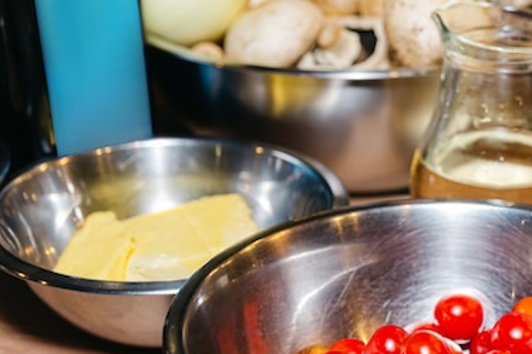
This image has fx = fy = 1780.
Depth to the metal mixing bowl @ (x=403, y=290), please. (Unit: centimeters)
95
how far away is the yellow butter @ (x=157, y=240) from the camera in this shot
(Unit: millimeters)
1003
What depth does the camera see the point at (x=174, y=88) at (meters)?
1.14
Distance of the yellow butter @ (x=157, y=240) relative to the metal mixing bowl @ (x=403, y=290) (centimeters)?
15
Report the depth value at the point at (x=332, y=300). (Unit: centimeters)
93
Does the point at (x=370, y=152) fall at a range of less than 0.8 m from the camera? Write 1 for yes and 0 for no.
0
